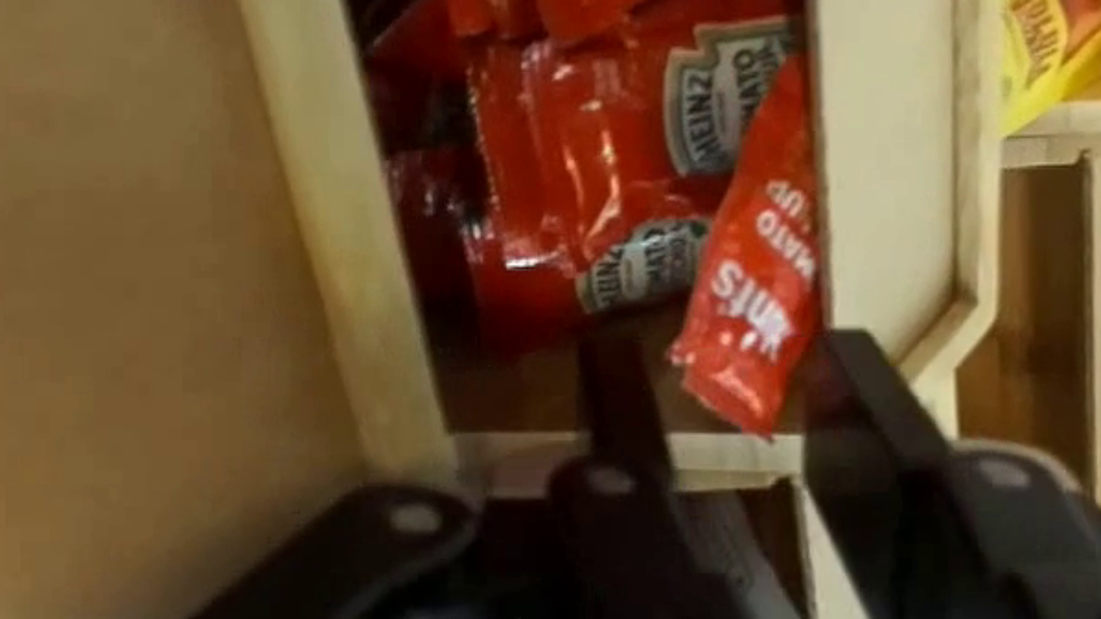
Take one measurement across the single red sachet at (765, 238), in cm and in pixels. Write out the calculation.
Physical span ≈ 1.5 cm
Opposite edges: (714, 221), (819, 257)
Apparent span = √((819 - 714)² + (257 - 221)²) = 111 px
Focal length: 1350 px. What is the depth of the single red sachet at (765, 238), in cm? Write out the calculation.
Distance from the camera = focal length · physical span / apparent span = 1350 · 1.5 / 111 = 18.2 cm
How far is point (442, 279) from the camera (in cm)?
23.4
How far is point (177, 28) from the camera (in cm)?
9.2
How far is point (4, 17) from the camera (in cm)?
8.4
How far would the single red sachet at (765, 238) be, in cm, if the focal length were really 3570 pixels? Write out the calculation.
Distance from the camera = focal length · physical span / apparent span = 3570 · 1.5 / 111 = 48.2 cm
